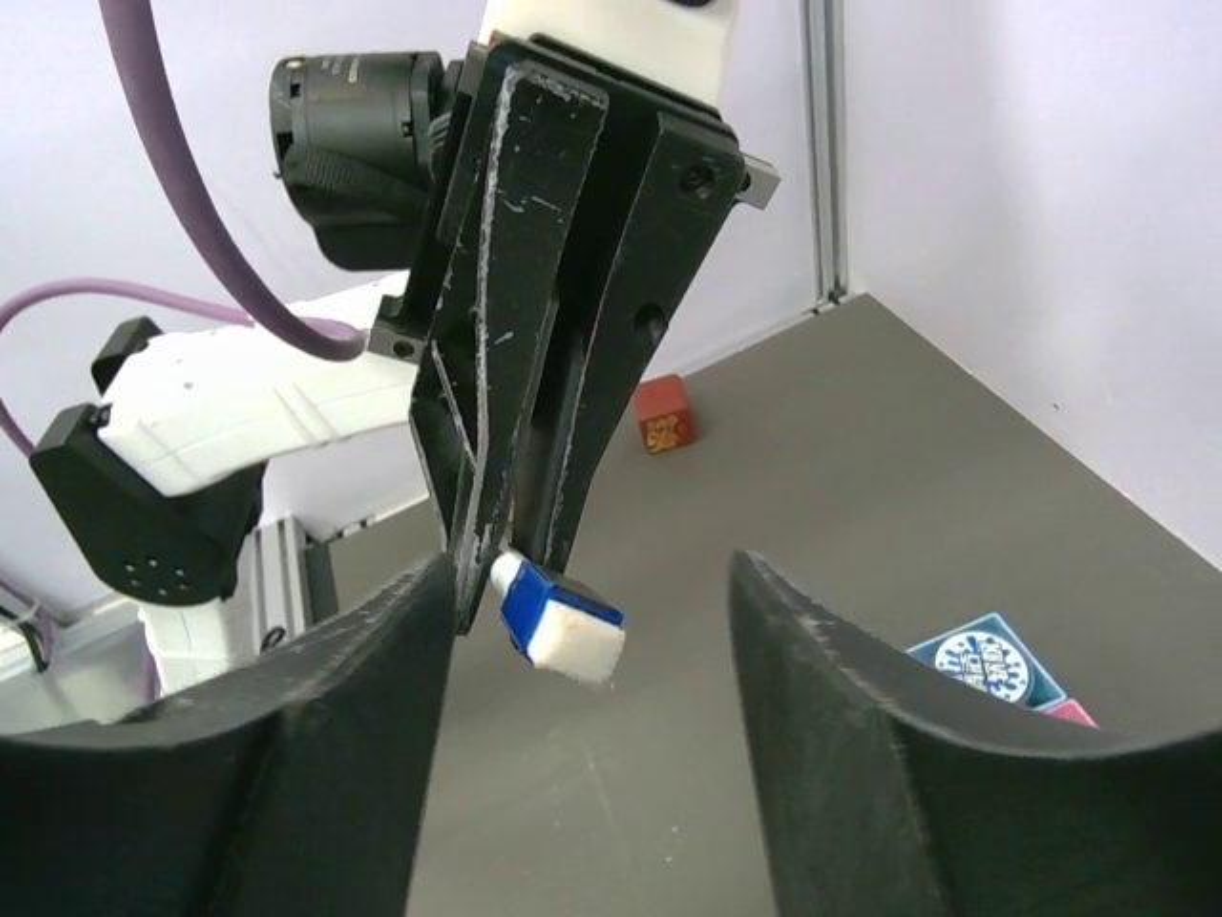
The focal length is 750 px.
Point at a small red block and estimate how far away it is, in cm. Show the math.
Position in the image: (663, 405)
Edges: (655, 378), (673, 448)
Size in the image = sqrt((673 - 655)^2 + (448 - 378)^2) = 72 px
Physical size: about 7.8 cm
Distance = focal length * physical size / size in the image = 750 * 7.8 / 72 = 81.2 cm
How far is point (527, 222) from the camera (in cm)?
15.8
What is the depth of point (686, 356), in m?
0.964
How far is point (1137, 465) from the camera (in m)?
0.623
